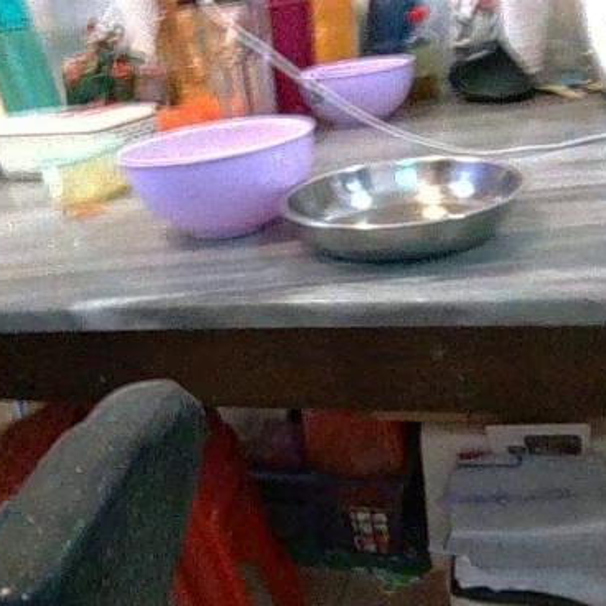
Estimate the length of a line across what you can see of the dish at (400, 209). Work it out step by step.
True size ≈ 13.4 cm
Edges: (286, 219), (514, 200)
Apparent size = √((514 - 286)² + (219 - 200)²) = 229 px
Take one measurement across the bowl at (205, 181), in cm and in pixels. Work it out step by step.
True size ≈ 12.3 cm
Edges: (133, 194), (312, 164)
Apparent size = √((312 - 133)² + (194 - 164)²) = 181 px
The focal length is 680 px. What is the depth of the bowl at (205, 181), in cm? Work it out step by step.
Depth = focal length × true size / apparent size = 680 × 12.3 / 181 = 46.2 cm
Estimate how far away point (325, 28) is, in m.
0.853
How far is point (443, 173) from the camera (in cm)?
46.3
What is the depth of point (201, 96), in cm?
90.2
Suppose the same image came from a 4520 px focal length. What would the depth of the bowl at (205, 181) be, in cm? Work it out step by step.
Depth = focal length × true size / apparent size = 4520 × 12.3 / 181 = 307.2 cm
